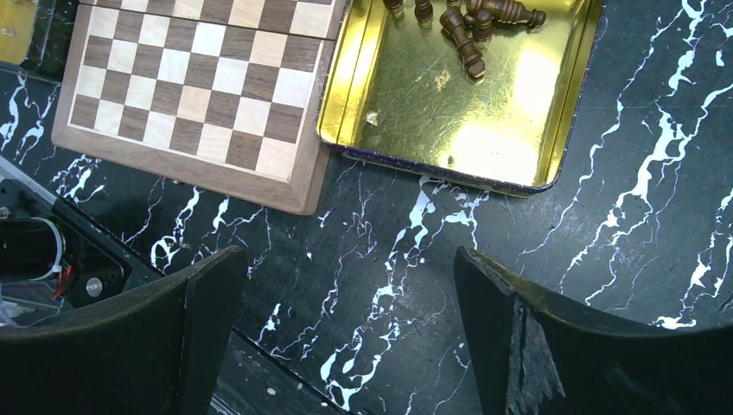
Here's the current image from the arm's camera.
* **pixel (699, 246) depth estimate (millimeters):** 259
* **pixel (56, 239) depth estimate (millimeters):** 377
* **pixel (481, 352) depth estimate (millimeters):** 117
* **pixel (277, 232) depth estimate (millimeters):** 339
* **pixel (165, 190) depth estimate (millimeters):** 370
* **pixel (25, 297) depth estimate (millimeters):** 395
